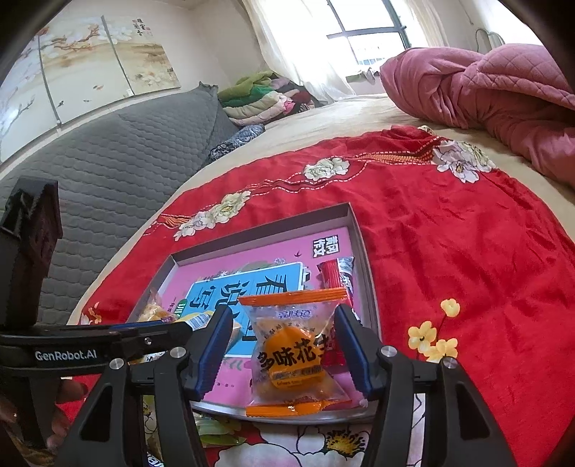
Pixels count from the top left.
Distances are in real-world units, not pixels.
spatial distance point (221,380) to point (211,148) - 142.0 centimeters
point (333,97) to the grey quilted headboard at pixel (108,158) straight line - 225.0 centimeters
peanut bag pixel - (295,348)
